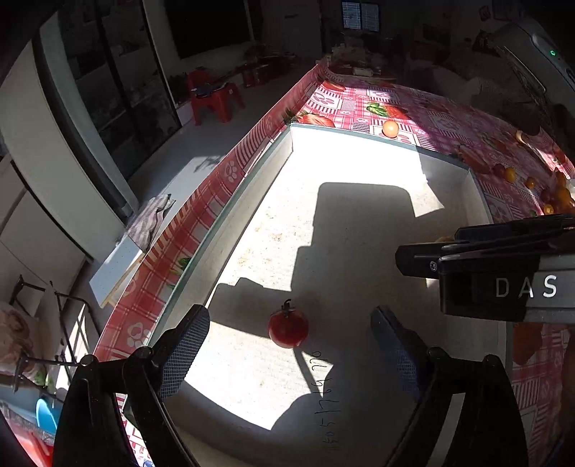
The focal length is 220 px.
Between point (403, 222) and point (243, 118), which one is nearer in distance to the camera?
point (403, 222)

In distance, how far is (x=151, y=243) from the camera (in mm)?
948

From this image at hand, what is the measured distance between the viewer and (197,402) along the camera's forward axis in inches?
4.06

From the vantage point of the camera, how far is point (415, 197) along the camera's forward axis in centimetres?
18.7

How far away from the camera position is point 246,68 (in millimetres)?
2269

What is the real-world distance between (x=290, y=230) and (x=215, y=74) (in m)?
2.830

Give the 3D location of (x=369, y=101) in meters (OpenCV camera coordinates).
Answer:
(0.162, -0.295, 0.362)

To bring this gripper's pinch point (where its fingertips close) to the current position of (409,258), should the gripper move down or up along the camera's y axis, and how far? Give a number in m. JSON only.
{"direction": "up", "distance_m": 0.027}

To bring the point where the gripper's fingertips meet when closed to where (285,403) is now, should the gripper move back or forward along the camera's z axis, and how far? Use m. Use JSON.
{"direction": "back", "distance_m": 0.028}

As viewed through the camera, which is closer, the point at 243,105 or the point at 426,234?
the point at 426,234

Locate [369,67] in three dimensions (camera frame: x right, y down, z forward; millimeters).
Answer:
(644, -1445, 1280)

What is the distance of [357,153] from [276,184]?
9.3cm

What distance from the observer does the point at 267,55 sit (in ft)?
8.337

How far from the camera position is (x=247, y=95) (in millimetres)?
2122

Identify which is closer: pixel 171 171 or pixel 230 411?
pixel 230 411

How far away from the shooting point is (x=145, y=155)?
138.4 cm

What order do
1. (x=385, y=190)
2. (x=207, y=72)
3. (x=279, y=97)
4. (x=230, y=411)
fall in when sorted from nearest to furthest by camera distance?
(x=230, y=411) → (x=385, y=190) → (x=207, y=72) → (x=279, y=97)

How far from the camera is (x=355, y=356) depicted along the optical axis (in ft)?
0.379

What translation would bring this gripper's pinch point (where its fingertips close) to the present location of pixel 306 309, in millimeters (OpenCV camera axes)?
(11, 6, 5)

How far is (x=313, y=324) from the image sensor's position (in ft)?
0.426

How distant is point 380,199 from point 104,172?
4.175 feet

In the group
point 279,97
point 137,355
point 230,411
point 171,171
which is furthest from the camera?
point 279,97

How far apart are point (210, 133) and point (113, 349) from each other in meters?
1.859

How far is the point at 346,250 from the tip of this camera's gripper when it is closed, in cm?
5.9

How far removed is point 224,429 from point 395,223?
0.641 feet

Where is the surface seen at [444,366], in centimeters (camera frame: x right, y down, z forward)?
(5.5, 4.3, 5.6)

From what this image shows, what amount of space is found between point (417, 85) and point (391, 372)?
341.3 centimetres
